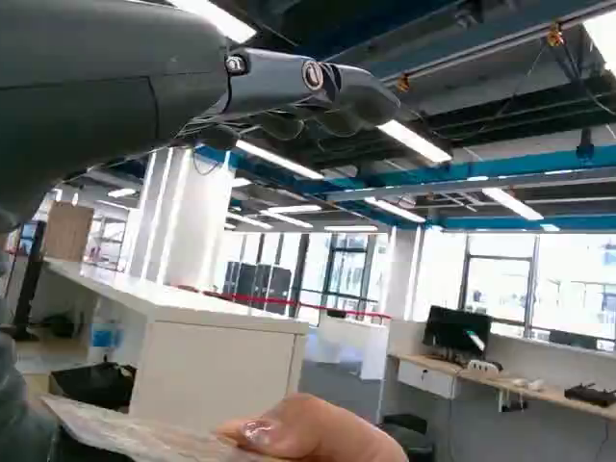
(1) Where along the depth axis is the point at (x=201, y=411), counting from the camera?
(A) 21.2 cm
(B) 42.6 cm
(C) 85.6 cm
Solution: B
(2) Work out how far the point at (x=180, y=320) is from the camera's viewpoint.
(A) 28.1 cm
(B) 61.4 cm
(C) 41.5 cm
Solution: C
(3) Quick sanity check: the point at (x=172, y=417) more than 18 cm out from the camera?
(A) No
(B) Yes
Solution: B
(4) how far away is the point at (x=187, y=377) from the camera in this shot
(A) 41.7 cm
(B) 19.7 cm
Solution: A
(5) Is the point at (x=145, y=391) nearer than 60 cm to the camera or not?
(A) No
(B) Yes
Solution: B
